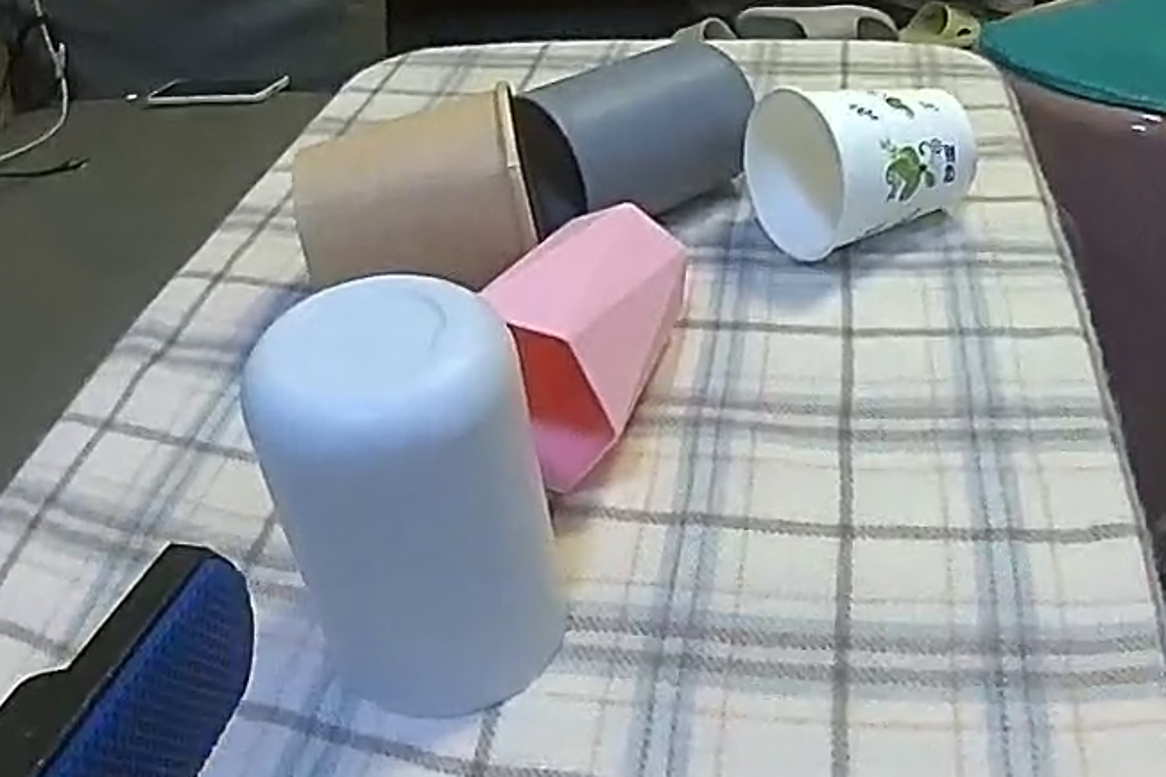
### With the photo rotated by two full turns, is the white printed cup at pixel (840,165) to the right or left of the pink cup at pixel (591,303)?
right

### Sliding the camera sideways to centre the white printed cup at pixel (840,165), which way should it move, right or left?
right

